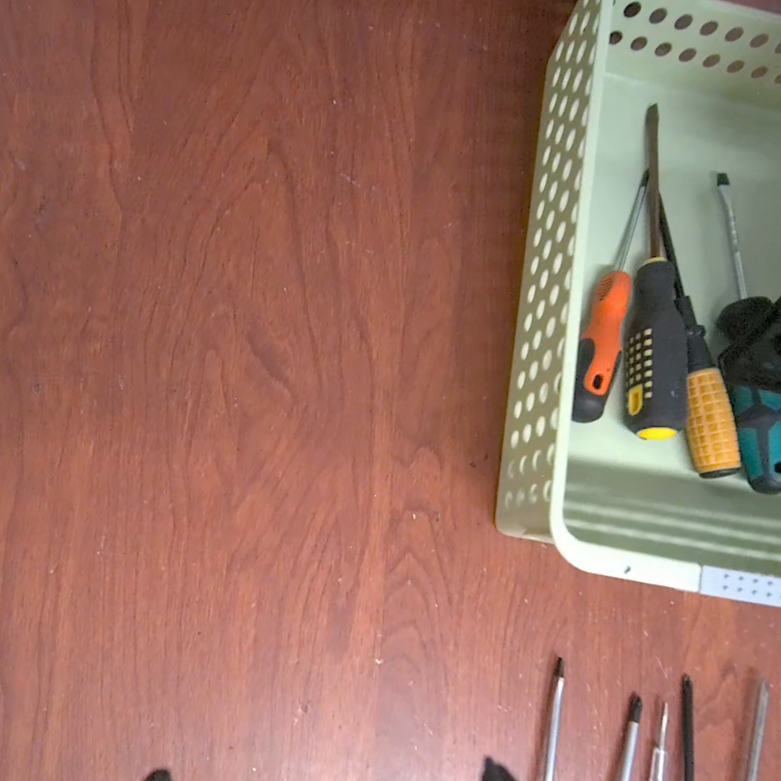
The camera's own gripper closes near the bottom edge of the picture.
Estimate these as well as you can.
If I wanted my jaws lined up with the black-and-yellow screwdriver located at 652,328, how far would I slide sideways?
=> Right: 17.7 cm.
Where do I need to move, side to side and up and down, to be pointing at the orange screwdriver located at 604,331?
=> Right: 14.9 cm, up: 1.7 cm.
How far does the TCP still need to travel forward to reach the level of the orange screwdriver located at 604,331?
=> Approximately 23.6 cm.
Tell me whether the black-and-yellow screwdriver located at 652,328 is above or below the gripper axis in the wrist view, and how far.
=> Up: 1.9 cm.
